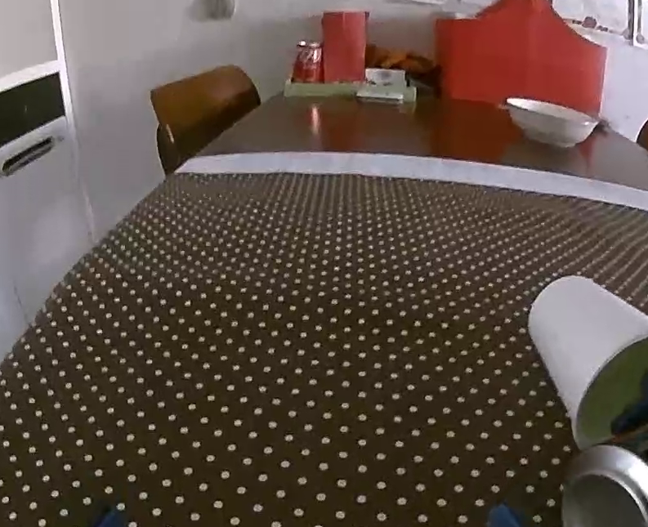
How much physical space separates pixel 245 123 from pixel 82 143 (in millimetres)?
916

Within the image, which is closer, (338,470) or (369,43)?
(338,470)

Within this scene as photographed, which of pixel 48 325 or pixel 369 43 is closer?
pixel 48 325

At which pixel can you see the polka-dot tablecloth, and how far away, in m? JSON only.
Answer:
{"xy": [267, 400], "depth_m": 0.245}

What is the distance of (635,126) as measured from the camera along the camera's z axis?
126.2 centimetres

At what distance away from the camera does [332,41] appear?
1149mm

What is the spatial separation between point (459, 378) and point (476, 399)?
0.062ft

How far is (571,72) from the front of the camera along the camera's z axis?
1.051 metres

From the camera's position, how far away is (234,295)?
332mm

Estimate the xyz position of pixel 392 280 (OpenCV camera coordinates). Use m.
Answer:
(0.048, 0.011, 0.353)

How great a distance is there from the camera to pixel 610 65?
1199 mm

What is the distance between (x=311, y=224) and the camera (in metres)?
0.437

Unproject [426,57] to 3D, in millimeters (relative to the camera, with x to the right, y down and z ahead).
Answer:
(278, -573, 1277)

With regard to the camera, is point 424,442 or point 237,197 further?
point 237,197

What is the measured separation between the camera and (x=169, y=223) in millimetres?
443

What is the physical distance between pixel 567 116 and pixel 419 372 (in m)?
0.820

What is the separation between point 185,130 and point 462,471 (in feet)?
2.544

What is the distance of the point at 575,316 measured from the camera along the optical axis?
230 mm
